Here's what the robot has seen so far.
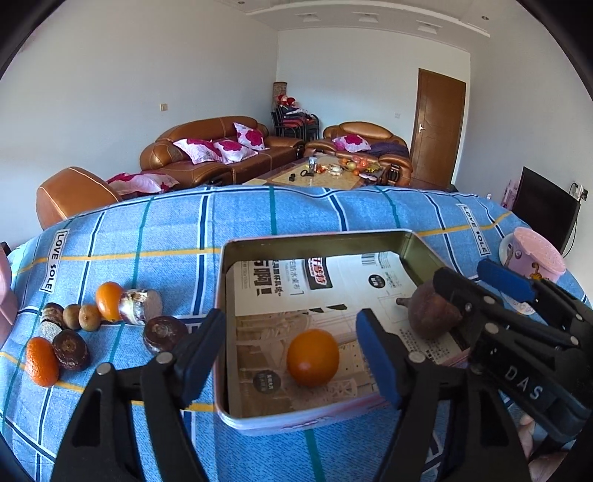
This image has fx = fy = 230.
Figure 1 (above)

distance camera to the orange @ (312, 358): 12.8 centimetres
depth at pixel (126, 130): 156.9 centimetres
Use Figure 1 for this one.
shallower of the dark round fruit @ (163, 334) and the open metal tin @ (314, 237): the dark round fruit
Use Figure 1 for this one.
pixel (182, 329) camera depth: 15.5 centimetres
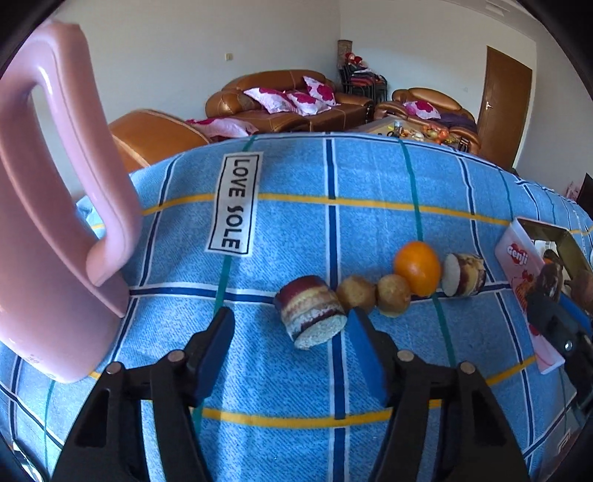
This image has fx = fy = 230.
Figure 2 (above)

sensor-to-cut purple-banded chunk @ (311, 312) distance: 11.2 centimetres
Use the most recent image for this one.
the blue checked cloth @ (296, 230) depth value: 17.1 centimetres
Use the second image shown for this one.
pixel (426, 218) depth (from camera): 17.7 centimetres
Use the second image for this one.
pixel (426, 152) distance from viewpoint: 19.0 centimetres
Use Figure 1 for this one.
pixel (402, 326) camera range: 17.9 centimetres
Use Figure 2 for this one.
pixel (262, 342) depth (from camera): 12.7 centimetres
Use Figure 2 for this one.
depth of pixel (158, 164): 20.7 centimetres
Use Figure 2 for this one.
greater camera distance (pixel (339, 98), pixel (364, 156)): pixel (339, 98)
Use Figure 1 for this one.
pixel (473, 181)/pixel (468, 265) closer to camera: pixel (468, 265)
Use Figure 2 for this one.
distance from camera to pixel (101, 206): 8.5 centimetres
